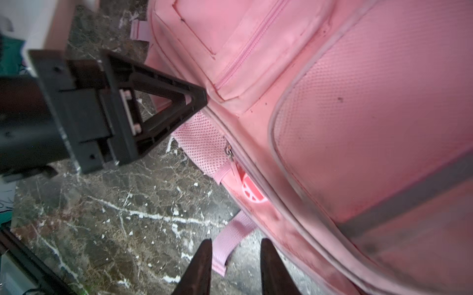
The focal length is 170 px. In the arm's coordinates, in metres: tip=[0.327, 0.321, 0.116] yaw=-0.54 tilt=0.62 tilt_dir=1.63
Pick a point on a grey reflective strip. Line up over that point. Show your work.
Grey reflective strip: at (358, 222)
Going straight down, the gripper lands at: (261, 209)
Gap right in the picture: about 0.070 m
Gap up in the picture: about 0.010 m (measured in the arm's xy plane; from this camera angle, the point appears below the landing spot)
Picture right, in the arm's axes = (cos(yaw), sin(yaw)) = (cos(-0.54), sin(-0.54)) = (0.858, -0.514)
Picture up, in the arm's axes = (-sin(yaw), cos(yaw)) = (0.514, 0.858)
Move = gap right * picture right + gap up * picture up = 0.070 * (0.858, -0.514) + 0.010 * (0.514, 0.858) = (0.065, -0.027) m
Goal = tip + move = (0.327, 0.321) + (0.065, -0.027) = (0.392, 0.294) m
Length of the move = sqrt(0.065^2 + (-0.027)^2) = 0.070 m
Already lined up (within 0.02 m)? 0.070 >= 0.02, so no
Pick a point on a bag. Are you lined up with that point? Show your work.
Bag: at (330, 133)
Going straight down, the gripper lands at: (261, 209)
Gap right in the picture: about 0.056 m
Gap up in the picture: about 0.063 m
Picture right, in the arm's axes = (cos(yaw), sin(yaw)) = (cos(-0.54), sin(-0.54)) = (0.858, -0.514)
Picture up, in the arm's axes = (-sin(yaw), cos(yaw)) = (0.514, 0.858)
Move = gap right * picture right + gap up * picture up = 0.056 * (0.858, -0.514) + 0.063 * (0.514, 0.858) = (0.080, 0.025) m
Goal = tip + move = (0.327, 0.321) + (0.080, 0.025) = (0.407, 0.346) m
Length of the move = sqrt(0.080^2 + 0.025^2) = 0.084 m
Lined up (within 0.02 m)? 0.084 >= 0.02, so no
